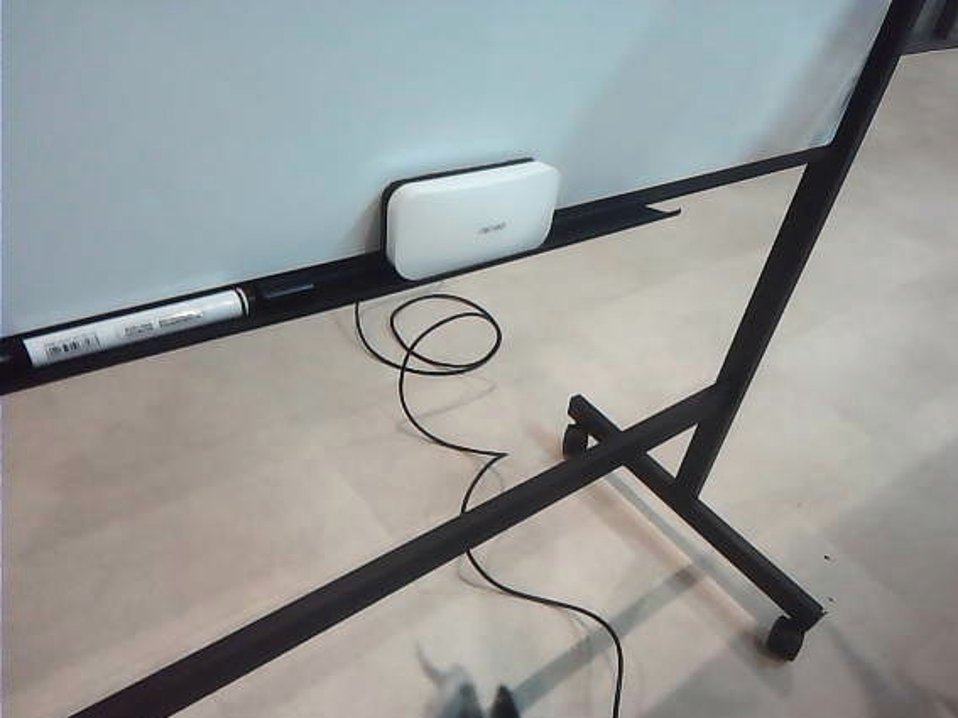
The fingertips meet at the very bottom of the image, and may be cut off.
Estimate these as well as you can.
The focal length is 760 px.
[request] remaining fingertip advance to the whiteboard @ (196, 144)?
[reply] 329 mm.
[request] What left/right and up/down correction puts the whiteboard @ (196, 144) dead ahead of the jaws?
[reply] Left: 171 mm and up: 9 mm.
